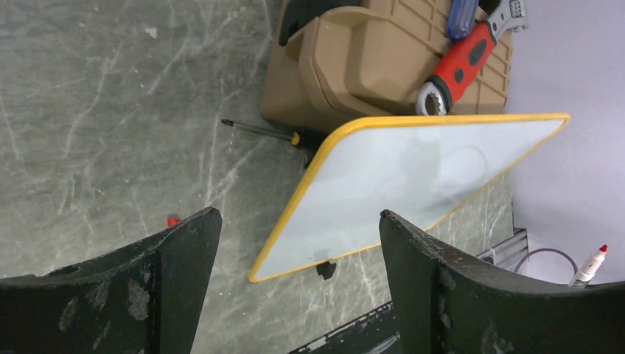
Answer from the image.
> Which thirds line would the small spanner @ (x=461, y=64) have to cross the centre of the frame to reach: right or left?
left
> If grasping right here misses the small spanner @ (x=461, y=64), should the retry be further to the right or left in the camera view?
right
